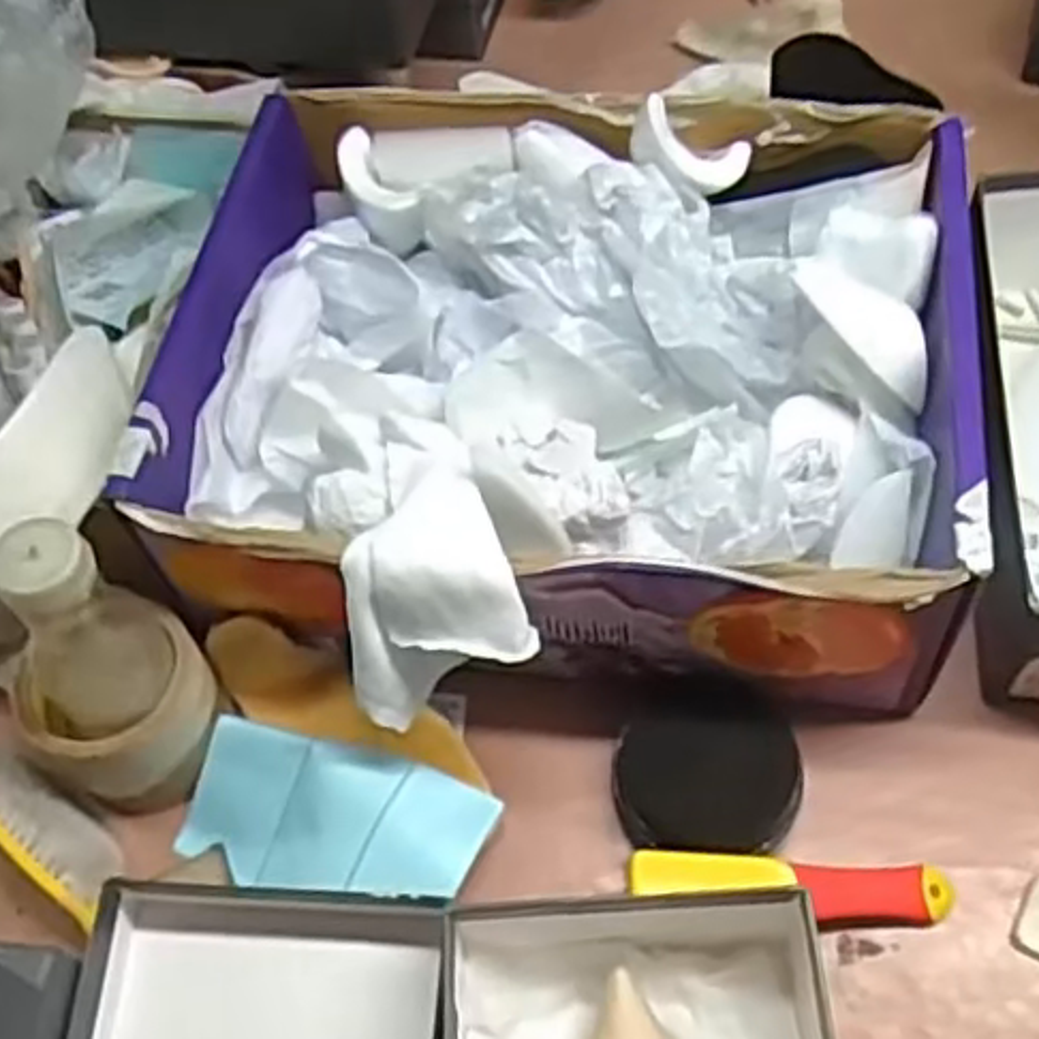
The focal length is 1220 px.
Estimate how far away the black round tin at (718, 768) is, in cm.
61.6
